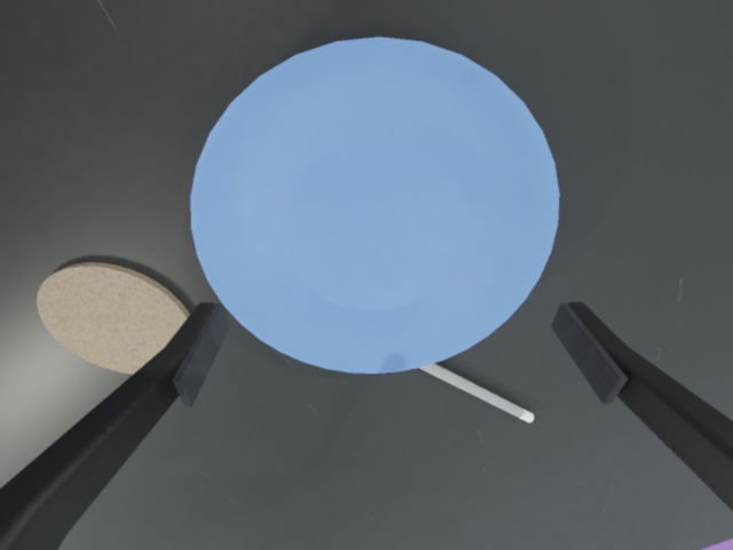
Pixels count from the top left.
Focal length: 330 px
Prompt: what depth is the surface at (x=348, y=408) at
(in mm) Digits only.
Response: 258

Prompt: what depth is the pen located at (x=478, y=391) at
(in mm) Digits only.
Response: 239

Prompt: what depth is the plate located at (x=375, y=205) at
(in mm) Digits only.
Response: 164

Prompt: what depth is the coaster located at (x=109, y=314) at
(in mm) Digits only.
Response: 198

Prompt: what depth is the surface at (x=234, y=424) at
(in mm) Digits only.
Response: 266

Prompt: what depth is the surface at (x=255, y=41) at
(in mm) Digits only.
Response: 131

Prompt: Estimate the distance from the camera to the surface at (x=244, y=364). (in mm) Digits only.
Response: 229

